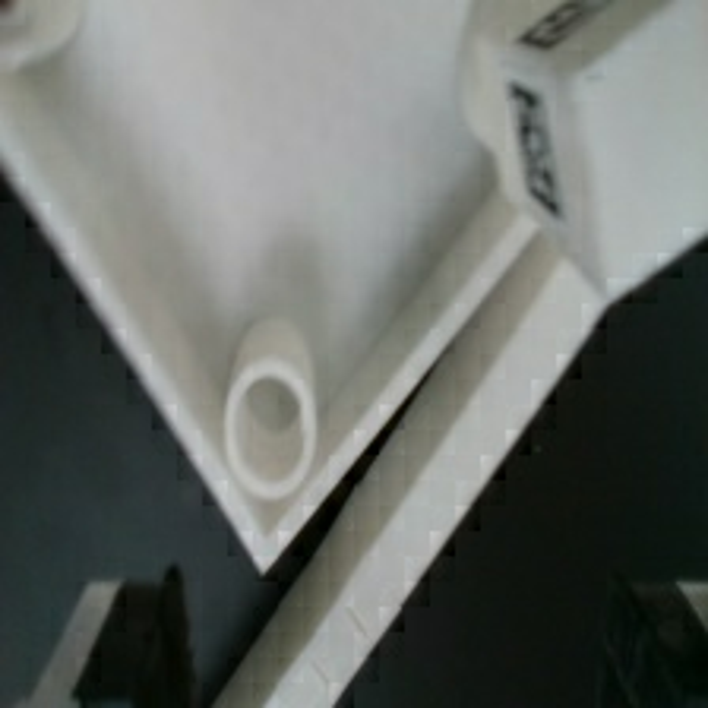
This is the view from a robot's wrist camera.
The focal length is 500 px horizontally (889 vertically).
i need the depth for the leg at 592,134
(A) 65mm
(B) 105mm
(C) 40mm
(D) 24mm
B

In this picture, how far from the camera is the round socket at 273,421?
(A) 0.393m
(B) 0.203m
B

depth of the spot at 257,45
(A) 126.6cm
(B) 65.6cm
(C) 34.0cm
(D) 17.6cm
D

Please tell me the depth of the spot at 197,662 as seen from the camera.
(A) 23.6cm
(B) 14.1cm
A

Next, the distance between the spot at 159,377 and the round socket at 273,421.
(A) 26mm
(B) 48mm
B

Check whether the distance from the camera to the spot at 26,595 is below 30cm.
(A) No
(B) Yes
B

